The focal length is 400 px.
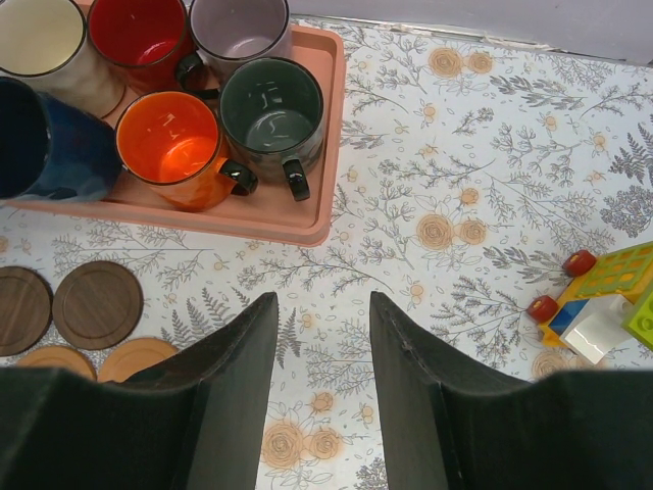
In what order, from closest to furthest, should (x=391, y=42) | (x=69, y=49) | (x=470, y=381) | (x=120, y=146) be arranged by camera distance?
1. (x=470, y=381)
2. (x=120, y=146)
3. (x=69, y=49)
4. (x=391, y=42)

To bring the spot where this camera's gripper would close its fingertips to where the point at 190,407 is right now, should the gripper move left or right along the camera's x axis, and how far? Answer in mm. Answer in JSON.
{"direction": "left", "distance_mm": 18}

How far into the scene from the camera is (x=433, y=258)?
0.422m

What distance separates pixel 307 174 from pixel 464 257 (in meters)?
0.186

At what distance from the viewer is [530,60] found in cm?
46.4

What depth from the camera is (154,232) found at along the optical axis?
42.2 cm

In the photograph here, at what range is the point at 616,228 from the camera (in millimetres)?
430

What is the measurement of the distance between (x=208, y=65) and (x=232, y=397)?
363 millimetres

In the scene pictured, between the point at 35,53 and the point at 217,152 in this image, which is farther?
the point at 35,53

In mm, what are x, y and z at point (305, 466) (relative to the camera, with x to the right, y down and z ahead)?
(-21, 209, 385)

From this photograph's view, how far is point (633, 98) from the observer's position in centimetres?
45.7

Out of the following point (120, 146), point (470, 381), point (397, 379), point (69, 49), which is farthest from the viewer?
point (69, 49)

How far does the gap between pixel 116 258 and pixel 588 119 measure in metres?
0.542

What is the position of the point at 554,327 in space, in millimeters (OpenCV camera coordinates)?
(214, 73, 374)

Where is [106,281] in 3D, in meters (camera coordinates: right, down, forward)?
(-0.225, 0.032, 0.407)

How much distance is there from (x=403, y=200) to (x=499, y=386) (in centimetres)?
37.6

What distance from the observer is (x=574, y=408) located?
32mm

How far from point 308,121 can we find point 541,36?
0.312 m

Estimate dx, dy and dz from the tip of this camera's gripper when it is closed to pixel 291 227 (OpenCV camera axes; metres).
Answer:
(-0.033, -0.041, 0.238)

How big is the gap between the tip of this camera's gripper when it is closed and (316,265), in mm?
270

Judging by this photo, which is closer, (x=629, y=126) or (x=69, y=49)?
(x=69, y=49)

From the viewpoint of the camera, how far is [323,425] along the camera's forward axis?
0.392m

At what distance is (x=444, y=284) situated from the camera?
41.7 cm

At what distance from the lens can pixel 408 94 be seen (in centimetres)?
45.4

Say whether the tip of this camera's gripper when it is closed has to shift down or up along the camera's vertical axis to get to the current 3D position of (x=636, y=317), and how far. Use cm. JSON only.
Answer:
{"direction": "down", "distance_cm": 2.9}

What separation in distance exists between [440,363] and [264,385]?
5.9 cm

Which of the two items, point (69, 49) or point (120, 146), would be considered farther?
point (69, 49)
